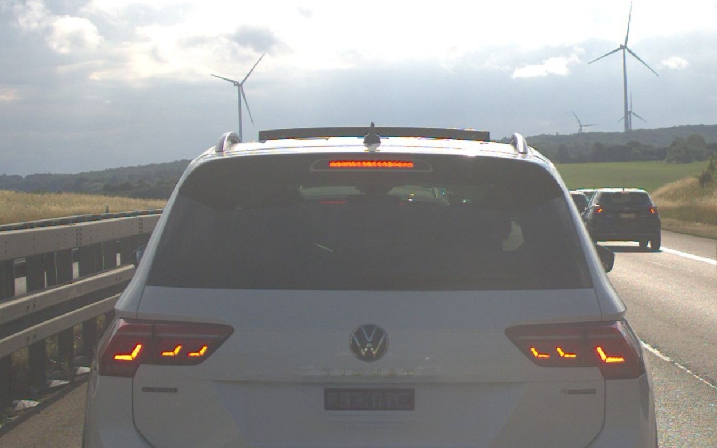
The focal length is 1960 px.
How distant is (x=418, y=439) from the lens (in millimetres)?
5565

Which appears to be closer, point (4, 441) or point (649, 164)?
point (649, 164)

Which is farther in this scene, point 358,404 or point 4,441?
point 4,441

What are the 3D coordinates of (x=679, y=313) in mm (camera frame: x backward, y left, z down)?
(-22694, -3722, 1032)

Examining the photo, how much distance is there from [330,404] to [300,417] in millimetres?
101

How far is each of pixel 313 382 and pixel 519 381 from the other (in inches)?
27.6

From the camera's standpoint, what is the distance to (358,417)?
558 cm

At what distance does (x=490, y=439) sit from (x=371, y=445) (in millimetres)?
344

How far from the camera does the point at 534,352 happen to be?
18.3ft

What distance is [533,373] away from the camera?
5587 mm

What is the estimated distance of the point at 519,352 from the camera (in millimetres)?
5569

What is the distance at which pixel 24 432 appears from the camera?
12.4 m

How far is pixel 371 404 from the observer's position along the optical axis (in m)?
5.79

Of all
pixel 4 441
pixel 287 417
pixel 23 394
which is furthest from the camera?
pixel 23 394

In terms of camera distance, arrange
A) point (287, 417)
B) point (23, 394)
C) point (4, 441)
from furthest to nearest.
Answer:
1. point (23, 394)
2. point (4, 441)
3. point (287, 417)

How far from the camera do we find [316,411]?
18.3ft

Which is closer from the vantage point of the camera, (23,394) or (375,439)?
(375,439)

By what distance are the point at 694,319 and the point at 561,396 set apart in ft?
54.0

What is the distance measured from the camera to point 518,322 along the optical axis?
5.60m

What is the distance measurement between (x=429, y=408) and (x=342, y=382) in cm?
38

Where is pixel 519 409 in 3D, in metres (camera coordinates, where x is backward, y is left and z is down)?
(-5.59, -0.46, 0.53)

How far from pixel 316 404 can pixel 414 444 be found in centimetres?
30

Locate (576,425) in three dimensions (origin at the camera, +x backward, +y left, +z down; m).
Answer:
(-5.56, -0.62, 0.57)
